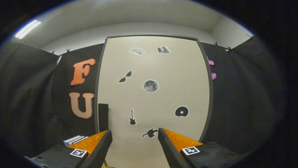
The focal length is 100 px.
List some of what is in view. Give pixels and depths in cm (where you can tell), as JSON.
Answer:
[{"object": "white ceiling", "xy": [135, 10]}, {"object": "long ceiling light", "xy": [28, 28]}, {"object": "pale room wall", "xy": [82, 38], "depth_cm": 153.4}, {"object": "black cloth wall", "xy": [231, 105]}]

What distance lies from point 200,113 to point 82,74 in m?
0.998

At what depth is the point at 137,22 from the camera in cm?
164.2

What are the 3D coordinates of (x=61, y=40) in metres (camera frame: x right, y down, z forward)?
(-2.004, -1.360, 1.550)

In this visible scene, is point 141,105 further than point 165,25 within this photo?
No

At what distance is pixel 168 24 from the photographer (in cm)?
163.7

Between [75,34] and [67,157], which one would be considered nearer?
[67,157]

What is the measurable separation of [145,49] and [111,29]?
1743 mm

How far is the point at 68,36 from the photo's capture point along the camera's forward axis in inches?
61.84

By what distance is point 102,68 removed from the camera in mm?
356

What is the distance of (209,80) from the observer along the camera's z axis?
328 mm

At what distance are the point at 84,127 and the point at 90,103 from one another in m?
0.292

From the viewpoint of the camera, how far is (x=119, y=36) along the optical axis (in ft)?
1.324

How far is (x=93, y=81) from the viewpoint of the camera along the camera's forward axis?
31.53 inches

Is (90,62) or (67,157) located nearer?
(67,157)

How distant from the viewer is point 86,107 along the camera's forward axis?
75.2cm

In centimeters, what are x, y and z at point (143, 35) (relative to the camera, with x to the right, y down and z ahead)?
(-1.5, -24.3, 40.0)

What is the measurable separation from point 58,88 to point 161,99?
1140mm
